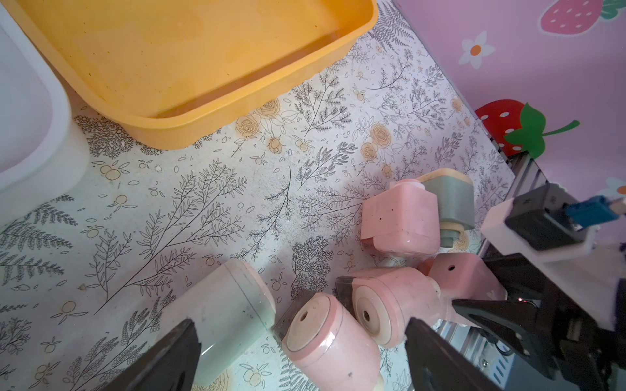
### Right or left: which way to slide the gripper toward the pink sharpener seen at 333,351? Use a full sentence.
To reach the pink sharpener seen at 333,351, the hand has to go right.

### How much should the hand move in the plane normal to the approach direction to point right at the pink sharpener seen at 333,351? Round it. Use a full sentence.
Aligning the claw with the pink sharpener seen at 333,351 in the end effector's frame takes 0.02 m right and 0.07 m down.

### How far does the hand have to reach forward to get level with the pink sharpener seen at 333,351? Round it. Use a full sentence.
Along the gripper's pointing direction, the pink sharpener seen at 333,351 lies ahead of the fingertips by 0.03 m.

